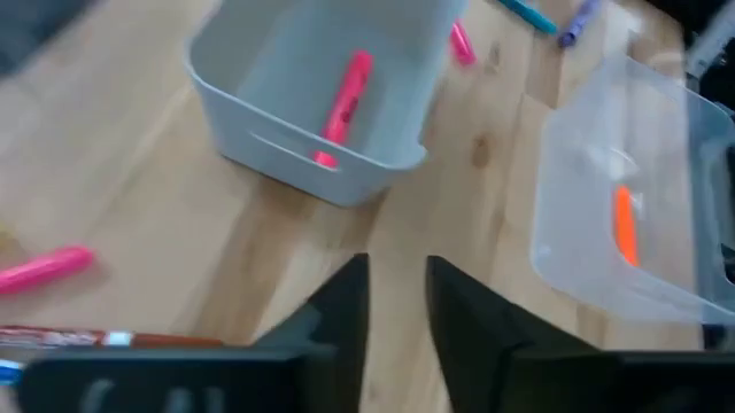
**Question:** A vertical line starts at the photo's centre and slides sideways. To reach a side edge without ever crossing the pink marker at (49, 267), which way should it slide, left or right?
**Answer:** right

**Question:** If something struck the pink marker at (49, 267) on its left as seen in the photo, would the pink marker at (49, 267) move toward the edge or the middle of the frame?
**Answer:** the middle

